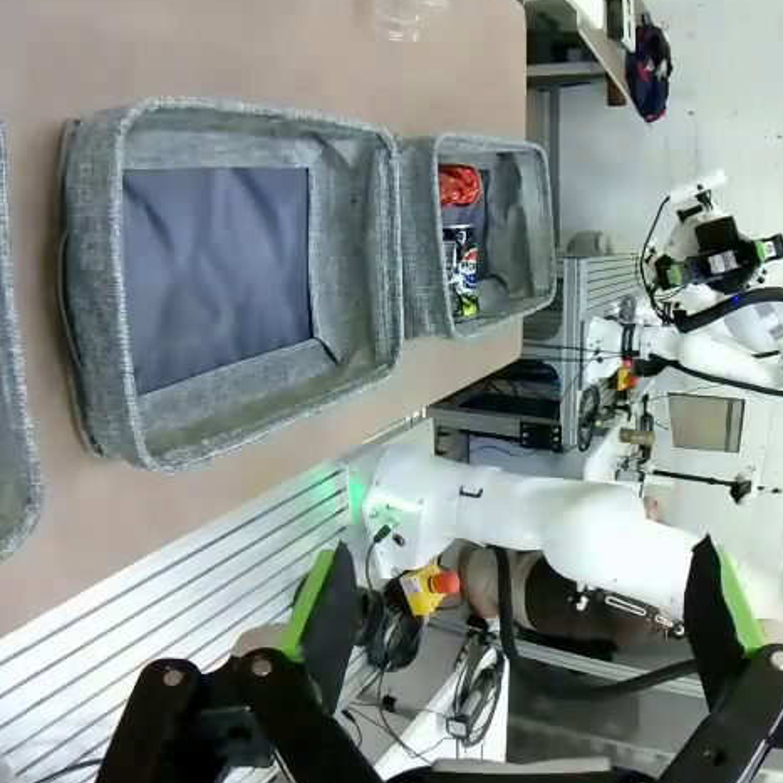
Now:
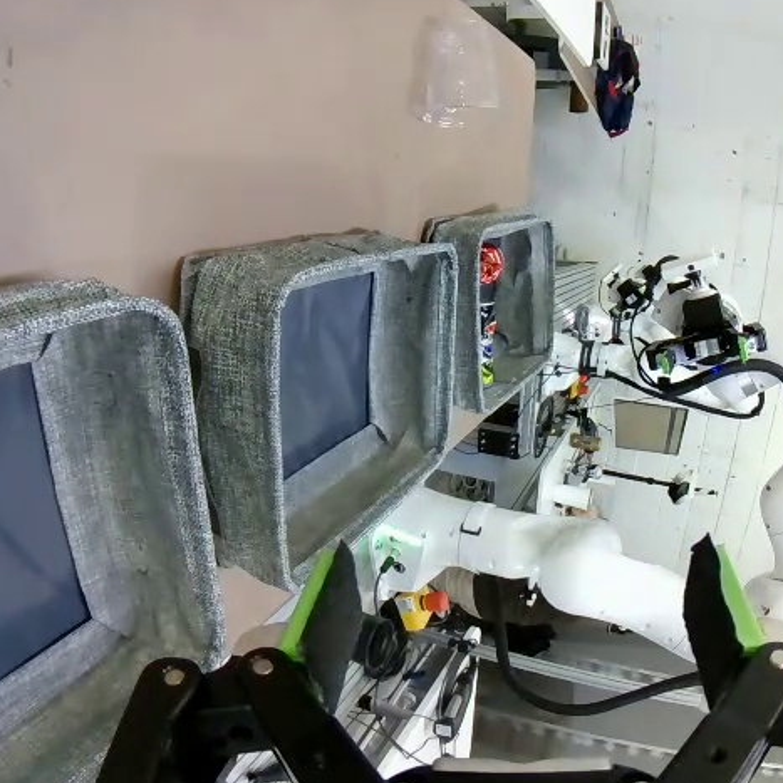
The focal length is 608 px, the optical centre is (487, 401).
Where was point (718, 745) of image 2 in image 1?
on the gripper
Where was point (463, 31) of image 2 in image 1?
out of view
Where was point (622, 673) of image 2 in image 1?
hidden
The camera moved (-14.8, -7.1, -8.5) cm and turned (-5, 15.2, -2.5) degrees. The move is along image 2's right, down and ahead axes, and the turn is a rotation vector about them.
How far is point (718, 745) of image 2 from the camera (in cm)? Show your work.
Same point in image 1: it moves with the camera, so can't triangulate
Depth ≈ 7.7 cm
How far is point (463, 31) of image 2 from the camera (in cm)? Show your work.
Same point in image 1: out of view, so can't triangulate
Depth ≈ 64.1 cm
